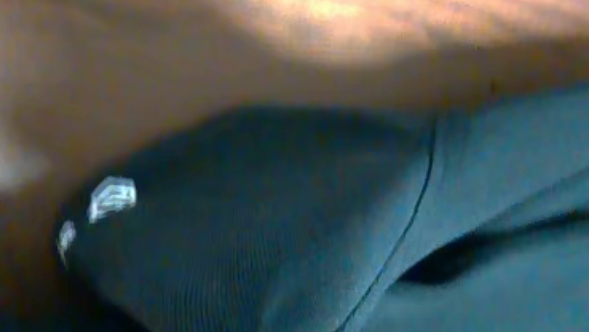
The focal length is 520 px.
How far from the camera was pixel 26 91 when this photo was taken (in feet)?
0.66

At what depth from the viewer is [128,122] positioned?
0.22 metres

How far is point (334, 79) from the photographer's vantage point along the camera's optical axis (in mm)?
266

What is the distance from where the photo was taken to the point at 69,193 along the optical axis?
211 mm

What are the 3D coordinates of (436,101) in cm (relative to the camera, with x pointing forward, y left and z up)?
(29.5, -7.6, 3.5)

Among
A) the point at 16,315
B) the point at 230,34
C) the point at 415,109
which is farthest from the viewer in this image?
the point at 415,109

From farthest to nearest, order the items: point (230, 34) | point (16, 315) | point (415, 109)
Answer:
point (415, 109)
point (230, 34)
point (16, 315)

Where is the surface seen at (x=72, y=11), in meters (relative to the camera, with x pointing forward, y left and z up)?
(0.208, 0.092, 0.064)

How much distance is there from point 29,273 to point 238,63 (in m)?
0.13

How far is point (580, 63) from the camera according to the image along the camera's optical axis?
0.34m

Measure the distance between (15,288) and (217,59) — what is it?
133mm

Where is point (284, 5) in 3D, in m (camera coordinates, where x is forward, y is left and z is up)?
(0.251, 0.005, 0.076)

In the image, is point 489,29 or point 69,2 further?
point 489,29

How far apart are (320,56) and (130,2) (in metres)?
0.10

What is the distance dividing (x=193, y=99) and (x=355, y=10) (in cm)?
9.6

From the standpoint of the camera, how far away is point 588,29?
1.133ft

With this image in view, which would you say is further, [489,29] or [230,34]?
[489,29]

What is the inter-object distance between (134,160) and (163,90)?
3.4 centimetres

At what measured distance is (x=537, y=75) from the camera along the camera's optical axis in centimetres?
32.8

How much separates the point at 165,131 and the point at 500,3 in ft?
0.68

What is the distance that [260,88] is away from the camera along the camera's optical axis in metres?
0.25

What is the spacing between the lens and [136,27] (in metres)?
0.22

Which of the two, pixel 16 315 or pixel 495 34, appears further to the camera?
pixel 495 34
